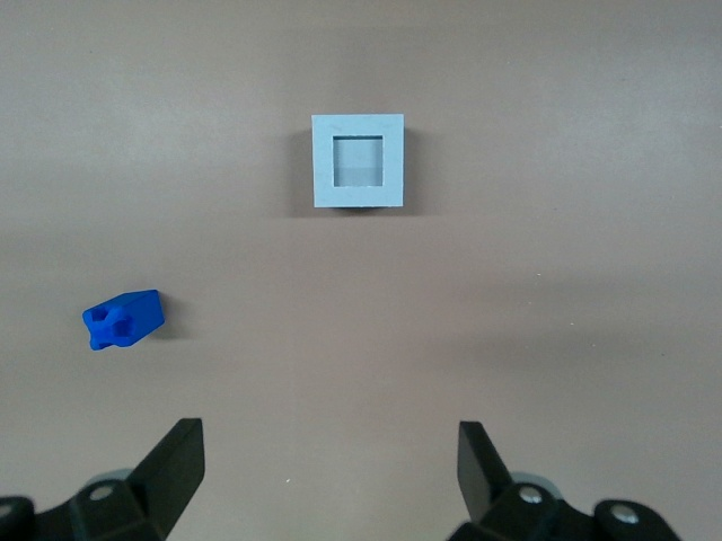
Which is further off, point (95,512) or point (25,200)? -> point (25,200)
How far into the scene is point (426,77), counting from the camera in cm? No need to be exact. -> 49
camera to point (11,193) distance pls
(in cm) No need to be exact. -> 52
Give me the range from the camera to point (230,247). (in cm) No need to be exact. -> 53
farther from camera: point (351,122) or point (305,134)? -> point (305,134)
